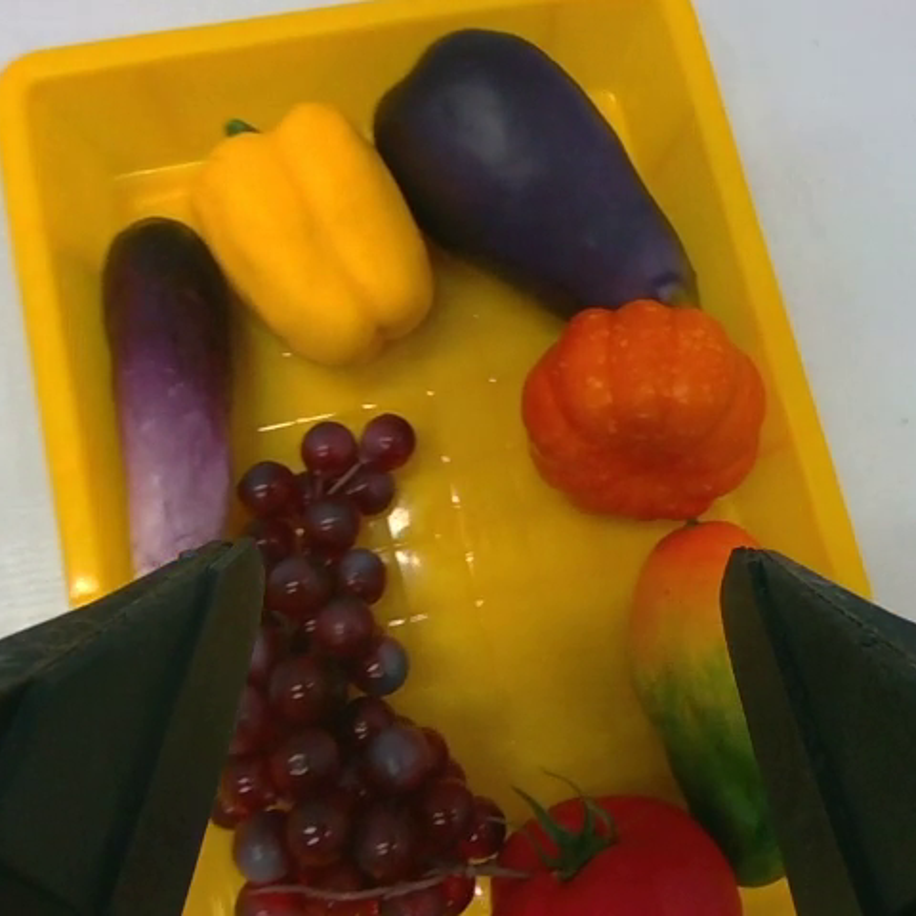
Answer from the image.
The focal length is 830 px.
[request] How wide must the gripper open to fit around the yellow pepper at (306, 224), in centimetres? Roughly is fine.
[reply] Roughly 6 cm.
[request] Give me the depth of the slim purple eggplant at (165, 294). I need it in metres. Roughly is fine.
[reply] Roughly 0.28 m.
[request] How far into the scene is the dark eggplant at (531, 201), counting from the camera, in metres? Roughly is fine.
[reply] Roughly 0.28 m.
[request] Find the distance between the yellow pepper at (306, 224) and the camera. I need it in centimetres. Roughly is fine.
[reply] Roughly 27 cm.
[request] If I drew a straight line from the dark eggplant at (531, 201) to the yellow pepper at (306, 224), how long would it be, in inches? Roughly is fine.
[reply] Roughly 3 in.
